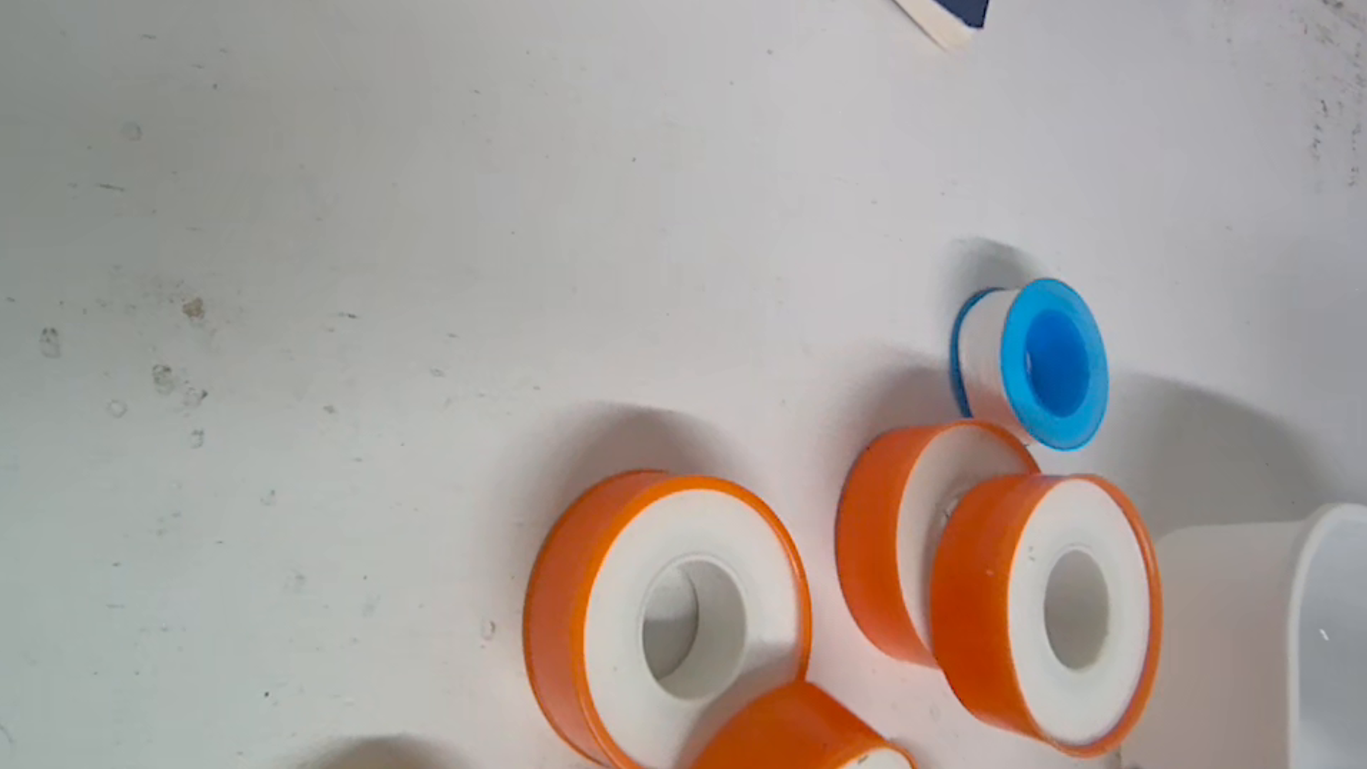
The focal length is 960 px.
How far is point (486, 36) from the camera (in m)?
0.255
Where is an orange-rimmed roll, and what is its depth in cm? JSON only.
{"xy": [694, 658], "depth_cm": 25.4}
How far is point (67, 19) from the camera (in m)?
0.205
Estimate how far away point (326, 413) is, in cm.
22.1
